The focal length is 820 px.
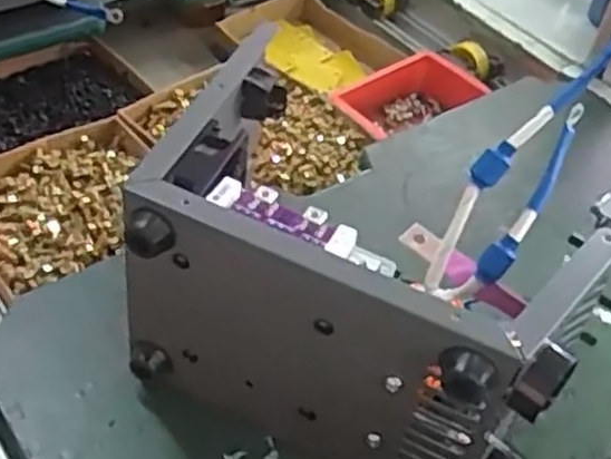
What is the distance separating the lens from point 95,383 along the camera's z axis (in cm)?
49.9

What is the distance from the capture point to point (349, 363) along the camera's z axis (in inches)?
16.19

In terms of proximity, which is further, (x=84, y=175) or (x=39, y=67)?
(x=39, y=67)

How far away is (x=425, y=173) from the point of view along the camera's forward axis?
658 mm

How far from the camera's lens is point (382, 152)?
67.9cm

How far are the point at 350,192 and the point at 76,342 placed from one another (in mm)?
244

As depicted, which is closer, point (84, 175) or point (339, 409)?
point (339, 409)

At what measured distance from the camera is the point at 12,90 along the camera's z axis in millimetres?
772

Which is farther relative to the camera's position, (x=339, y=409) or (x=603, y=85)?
(x=603, y=85)

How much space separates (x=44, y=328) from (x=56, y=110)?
0.292m

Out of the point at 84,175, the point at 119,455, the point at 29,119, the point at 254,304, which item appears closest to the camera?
the point at 254,304

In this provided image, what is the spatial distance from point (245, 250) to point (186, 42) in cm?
55.7

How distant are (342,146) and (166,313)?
323 mm

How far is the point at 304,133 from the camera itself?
0.733 meters

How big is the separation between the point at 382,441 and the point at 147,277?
0.151 m

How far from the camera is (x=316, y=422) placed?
0.457 m

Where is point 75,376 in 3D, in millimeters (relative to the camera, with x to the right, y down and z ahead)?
(-140, 89, 502)

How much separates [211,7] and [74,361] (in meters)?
0.486

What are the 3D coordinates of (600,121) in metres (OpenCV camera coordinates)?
(0.280, -0.103, 0.787)

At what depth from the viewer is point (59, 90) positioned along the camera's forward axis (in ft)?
2.529

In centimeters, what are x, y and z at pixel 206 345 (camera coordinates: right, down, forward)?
(-5.5, 6.4, 45.9)

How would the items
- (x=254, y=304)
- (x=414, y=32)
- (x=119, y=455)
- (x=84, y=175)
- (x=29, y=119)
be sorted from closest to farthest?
(x=254, y=304) → (x=119, y=455) → (x=84, y=175) → (x=29, y=119) → (x=414, y=32)

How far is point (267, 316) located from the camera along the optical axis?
0.422 metres
